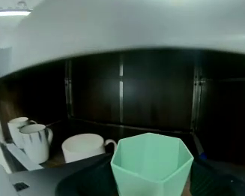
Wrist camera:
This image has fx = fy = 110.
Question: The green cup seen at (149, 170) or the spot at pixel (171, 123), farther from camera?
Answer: the spot at pixel (171, 123)

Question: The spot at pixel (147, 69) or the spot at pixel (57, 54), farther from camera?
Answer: the spot at pixel (147, 69)

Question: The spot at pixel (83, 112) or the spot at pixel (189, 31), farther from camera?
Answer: the spot at pixel (83, 112)

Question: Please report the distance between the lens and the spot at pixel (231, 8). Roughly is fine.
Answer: roughly 4 centimetres

